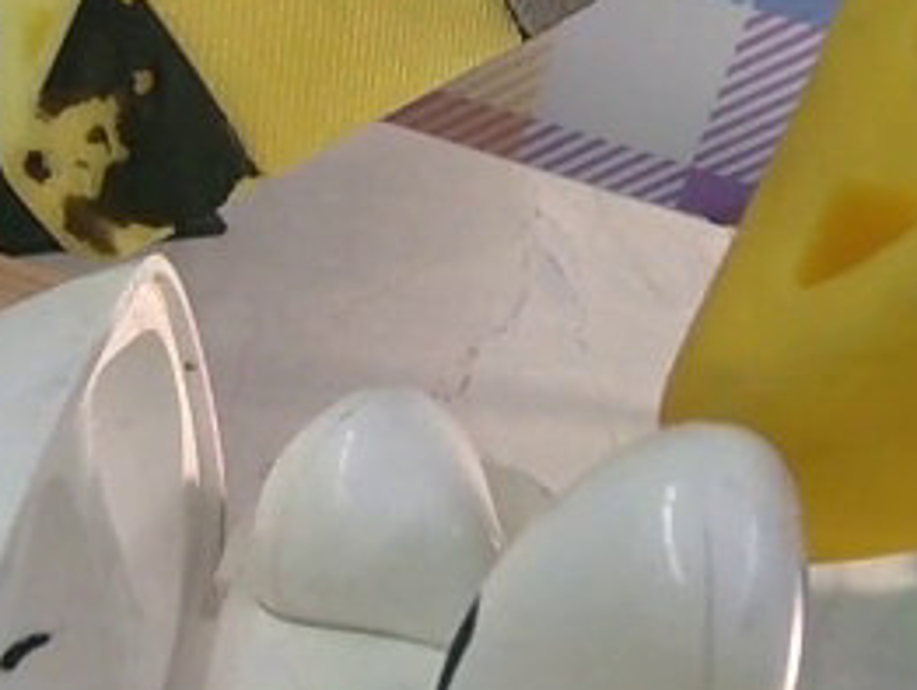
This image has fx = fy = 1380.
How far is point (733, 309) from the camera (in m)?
0.068
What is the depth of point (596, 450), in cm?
48.3
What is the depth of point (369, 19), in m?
0.138
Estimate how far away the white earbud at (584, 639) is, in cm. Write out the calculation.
Actual span ~ 1.6 cm
Endpoints: (440, 686), (803, 569)
Span in pixels = sqrt((803 - 440)**2 + (686 - 569)**2) = 381 px
Depth = focal length * actual span / span in pixels = 1380 * 1.6 / 381 = 5.8 cm
